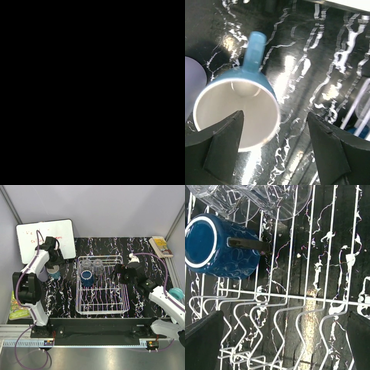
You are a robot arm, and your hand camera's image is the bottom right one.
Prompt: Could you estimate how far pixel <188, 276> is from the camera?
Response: ~46.2 centimetres.

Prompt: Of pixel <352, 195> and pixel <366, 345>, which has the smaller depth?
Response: Pixel <366, 345>.

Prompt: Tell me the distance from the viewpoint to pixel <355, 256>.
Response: ~29.7 centimetres.

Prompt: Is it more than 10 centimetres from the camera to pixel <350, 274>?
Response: Yes.

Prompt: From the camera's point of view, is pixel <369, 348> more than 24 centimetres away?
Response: No.

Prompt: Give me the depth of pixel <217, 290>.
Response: ~41.2 centimetres.

